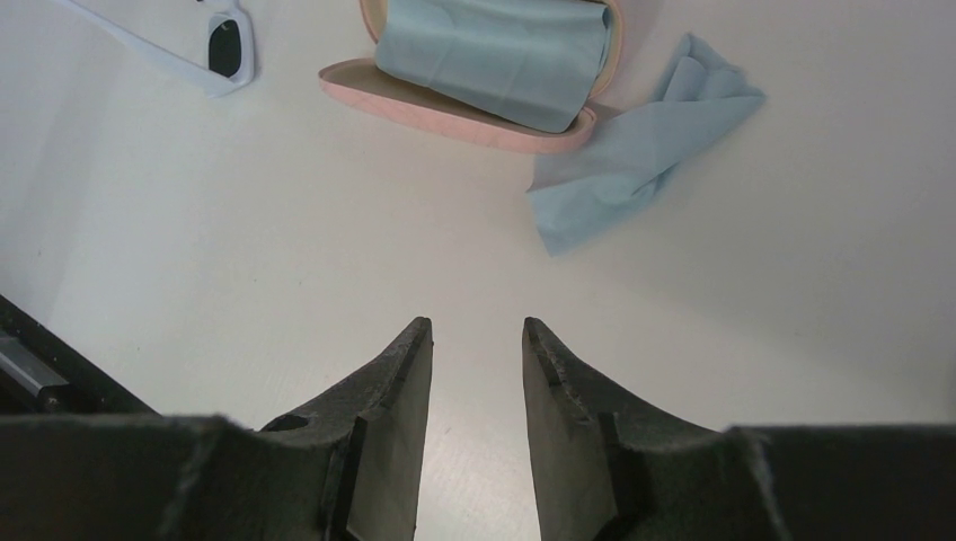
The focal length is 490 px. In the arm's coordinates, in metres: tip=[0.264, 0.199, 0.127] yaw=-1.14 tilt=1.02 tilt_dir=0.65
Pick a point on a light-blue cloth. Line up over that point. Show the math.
Light-blue cloth: at (599, 183)
Where the gripper would land: (553, 321)
Offset right in the picture ≈ 0.028 m
Offset up in the picture ≈ 0.068 m
Picture right, in the arm's axes = (cos(yaw), sin(yaw)) = (cos(-1.14), sin(-1.14)) = (0.418, -0.909)
Picture up, in the arm's axes = (-sin(yaw), cos(yaw)) = (0.909, 0.418)
Move = offset right · picture right + offset up · picture up = 0.028 · (0.418, -0.909) + 0.068 · (0.909, 0.418) = (0.074, 0.003) m
Target = tip + move = (0.264, 0.199) + (0.074, 0.003) = (0.338, 0.202) m
Length of the move = √(0.074² + 0.003²) = 0.074 m
Lined up already (within 0.02 m)? 0.074 ≥ 0.02, so no
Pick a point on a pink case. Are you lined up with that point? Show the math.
Pink case: at (360, 85)
Where the gripper would land: (553, 321)
Offset right in the picture ≈ -0.099 m
Offset up in the picture ≈ 0.131 m
Picture right, in the arm's axes = (cos(yaw), sin(yaw)) = (cos(-1.14), sin(-1.14)) = (0.418, -0.909)
Picture up, in the arm's axes = (-sin(yaw), cos(yaw)) = (0.909, 0.418)
Move = offset right · picture right + offset up · picture up = -0.099 · (0.418, -0.909) + 0.131 · (0.909, 0.418) = (0.078, 0.145) m
Target = tip + move = (0.264, 0.199) + (0.078, 0.145) = (0.342, 0.344) m
Length of the move = √(0.078² + 0.145²) = 0.165 m
Lined up (within 0.02 m)? 0.165 ≥ 0.02, so no
